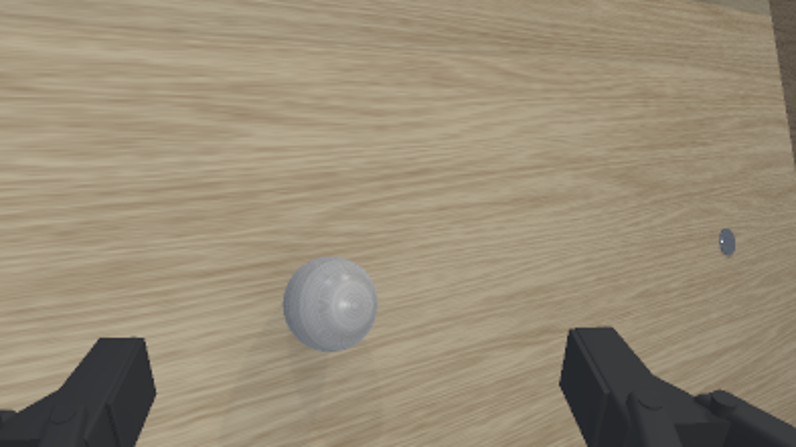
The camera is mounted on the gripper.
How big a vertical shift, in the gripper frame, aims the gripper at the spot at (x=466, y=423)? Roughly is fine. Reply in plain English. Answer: Move 14 centimeters down.
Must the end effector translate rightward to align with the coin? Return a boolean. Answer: true
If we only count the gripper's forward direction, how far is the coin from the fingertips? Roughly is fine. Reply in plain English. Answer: 28 centimeters or so.
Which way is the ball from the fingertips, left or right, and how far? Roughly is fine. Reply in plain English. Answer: 1 centimeter to the left, roughly.
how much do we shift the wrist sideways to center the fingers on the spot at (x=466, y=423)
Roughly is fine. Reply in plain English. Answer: Close to 6 centimeters to the right.
